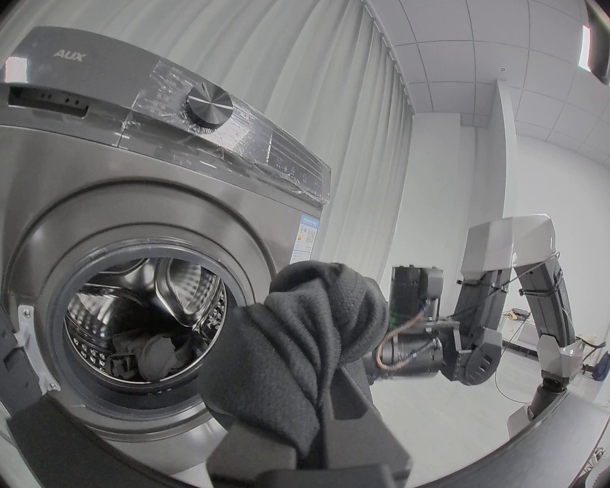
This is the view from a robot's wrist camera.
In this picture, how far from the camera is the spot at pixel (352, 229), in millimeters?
1425 mm
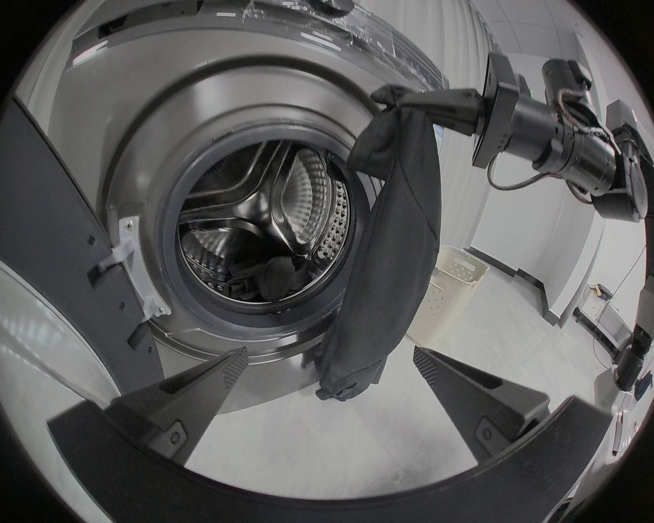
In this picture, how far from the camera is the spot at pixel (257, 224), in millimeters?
463 mm
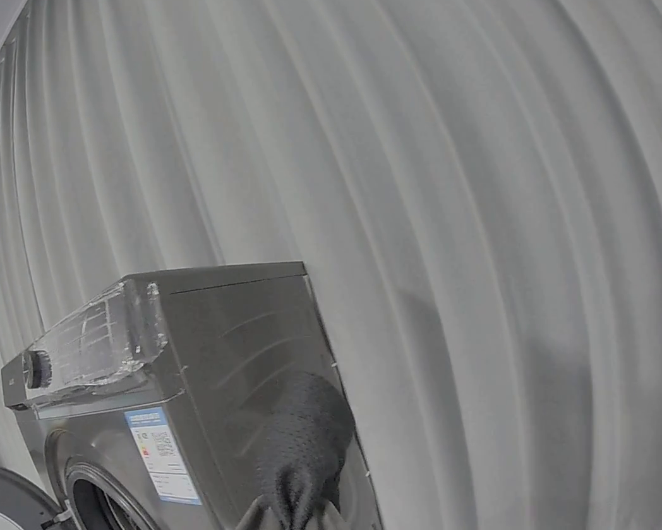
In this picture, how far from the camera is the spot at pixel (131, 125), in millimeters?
838 mm
